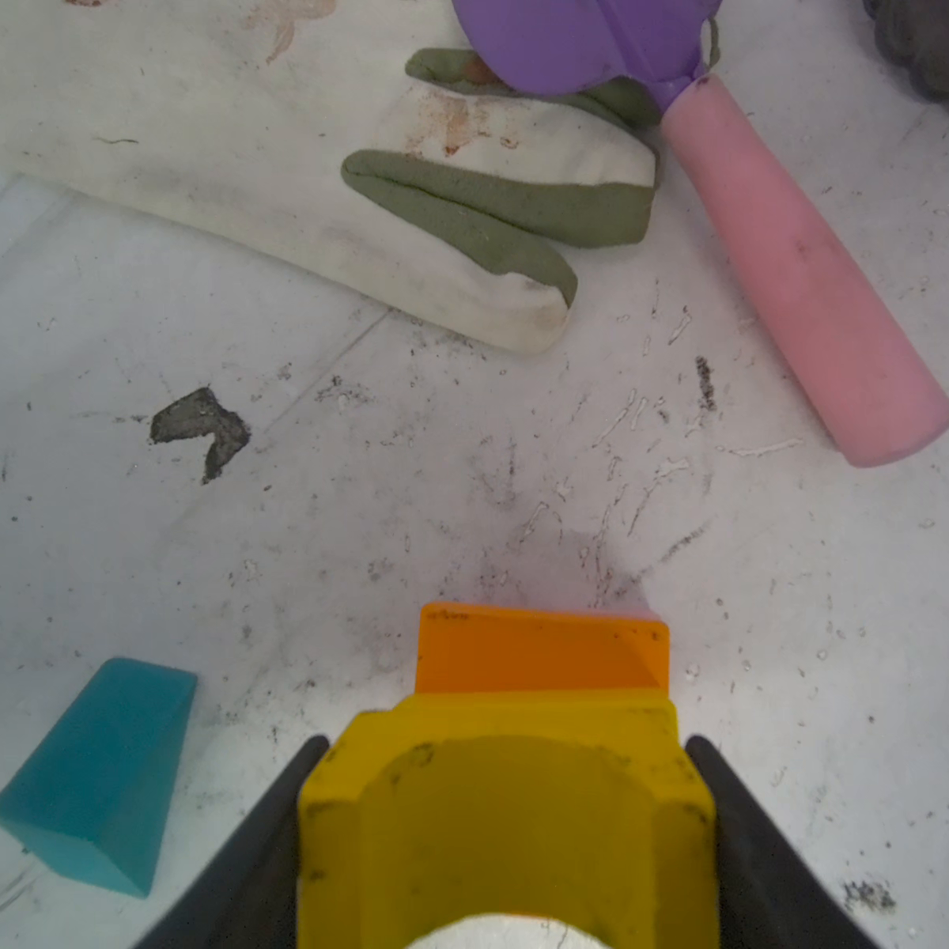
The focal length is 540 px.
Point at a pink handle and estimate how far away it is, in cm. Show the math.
Position in the image: (880, 400)
Edges: (674, 101), (914, 453)
Apparent size = sqrt((914 - 674)^2 + (453 - 101)^2) = 426 px
Real size ≈ 10.1 cm
Depth = focal length * real size / apparent size = 540 * 10.1 / 426 = 12.8 cm
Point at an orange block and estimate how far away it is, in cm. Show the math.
Position in the image: (485, 647)
Edges: (418, 648), (669, 648)
Apparent size = 669 - 418 = 251 px
Real size ≈ 5.7 cm
Depth = focal length * real size / apparent size = 540 * 5.7 / 251 = 12.3 cm
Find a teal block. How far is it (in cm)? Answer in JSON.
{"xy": [84, 805], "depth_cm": 13.1}
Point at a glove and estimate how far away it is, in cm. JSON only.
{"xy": [315, 130], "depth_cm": 16.9}
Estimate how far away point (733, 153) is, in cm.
13.3
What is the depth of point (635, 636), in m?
0.121
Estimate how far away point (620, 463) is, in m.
0.156
